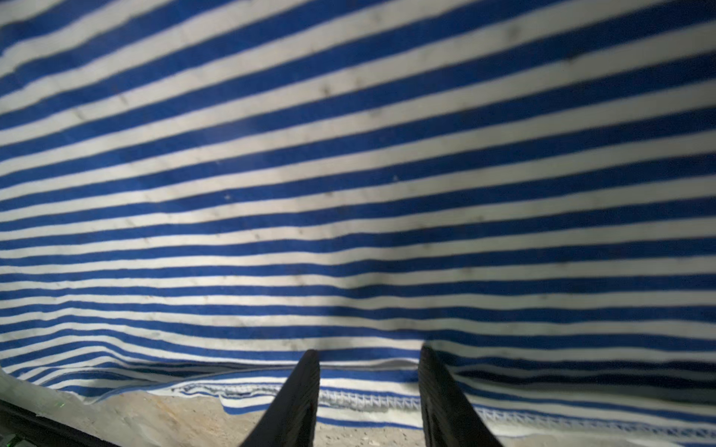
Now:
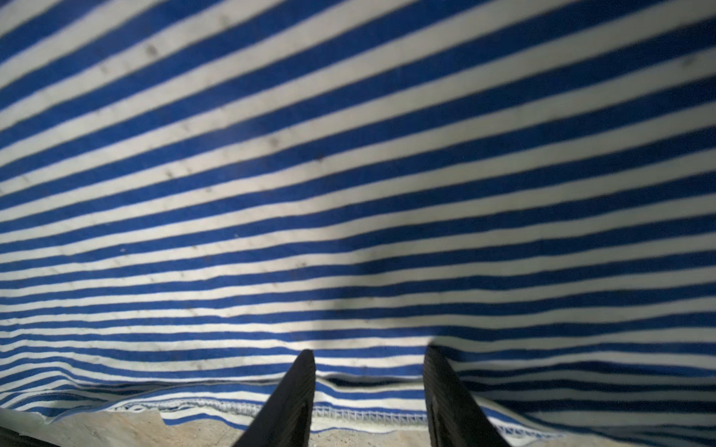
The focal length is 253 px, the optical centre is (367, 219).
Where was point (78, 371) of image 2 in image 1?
[129, 348]
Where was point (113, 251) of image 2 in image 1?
[215, 202]
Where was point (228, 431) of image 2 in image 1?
hidden
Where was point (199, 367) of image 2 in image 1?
[280, 351]
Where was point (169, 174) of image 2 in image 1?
[330, 95]
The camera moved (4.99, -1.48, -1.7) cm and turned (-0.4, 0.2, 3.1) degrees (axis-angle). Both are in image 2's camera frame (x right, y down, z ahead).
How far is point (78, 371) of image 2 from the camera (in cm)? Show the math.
Match in image 1: (129, 348)
Lens distortion: small, but non-square pixels can throw off triangulation
Depth by eye: about 15.3 cm
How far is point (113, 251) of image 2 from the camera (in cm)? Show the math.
Match in image 1: (215, 202)
Lens distortion: small
Corrected for the turn = (215, 202) rotated by (0.4, -0.2, -3.1) degrees = (213, 208)
Disparity in x = 213 - 113 = 100 px
Pixels from centre = 213 - 367 = -154 px
Depth = (focal length * move right - pixels from centre * move ahead) / disparity = (253 * 4.99 - (-154) * (-1.7)) / 100 = (1262.47 - 261.8) / 100 = 1000.67 / 100 = 10.0 cm
